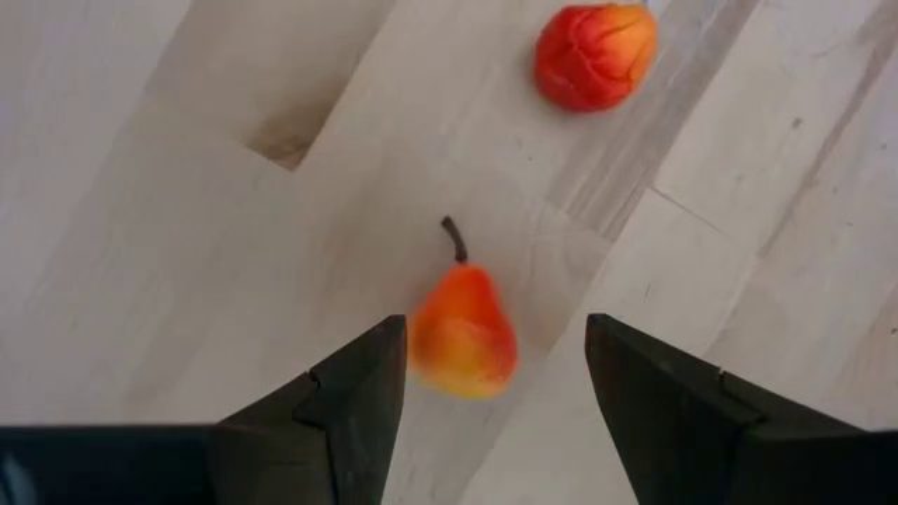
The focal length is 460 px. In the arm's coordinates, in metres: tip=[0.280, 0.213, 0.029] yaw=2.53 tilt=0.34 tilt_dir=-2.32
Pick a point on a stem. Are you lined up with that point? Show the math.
Stem: pixel (458, 244)
Spot straight below the gripper: (489, 325)
Gap right in the image ≈ -0.006 m
Gap up in the image ≈ 0.021 m
Image right, in the arm's axes = (cos(yaw), sin(yaw)) = (cos(2.53), sin(2.53)) = (-0.819, 0.574)
Image up, in the arm's axes = (-sin(yaw), cos(yaw)) = (-0.574, -0.819)
Move = gap right × image right + gap up × image up = -0.006 × (-0.819, 0.574) + 0.021 × (-0.574, -0.819) = (-0.007, -0.021) m
New position = tip + move = (0.280, 0.213) + (-0.007, -0.021) = (0.273, 0.192) m
Length of the move = √((-0.007)² + (-0.021)²) = 0.022 m
Lined up (within 0.02 m)? 0.022 ≥ 0.02, so no
